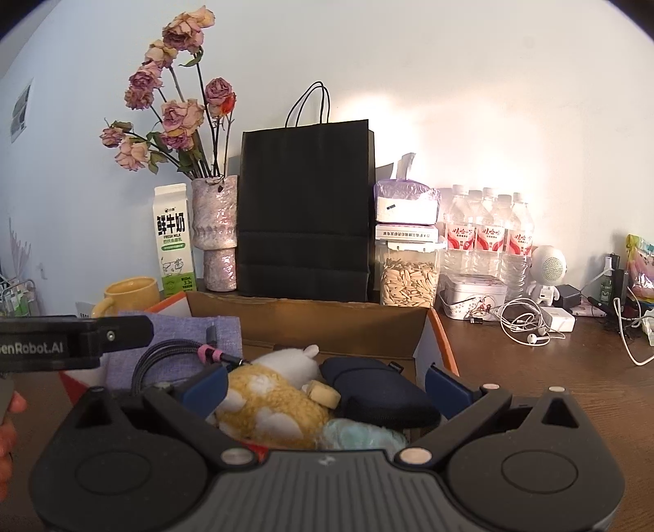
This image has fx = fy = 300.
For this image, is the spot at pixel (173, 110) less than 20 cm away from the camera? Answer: Nope
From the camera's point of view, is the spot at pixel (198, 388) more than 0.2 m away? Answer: Nope
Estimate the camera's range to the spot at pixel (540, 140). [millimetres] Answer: 450 mm
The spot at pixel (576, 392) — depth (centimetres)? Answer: 25.6 cm
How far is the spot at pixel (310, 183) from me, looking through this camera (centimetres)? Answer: 50.4 cm
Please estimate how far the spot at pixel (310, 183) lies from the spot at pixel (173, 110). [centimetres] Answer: 28.8 cm
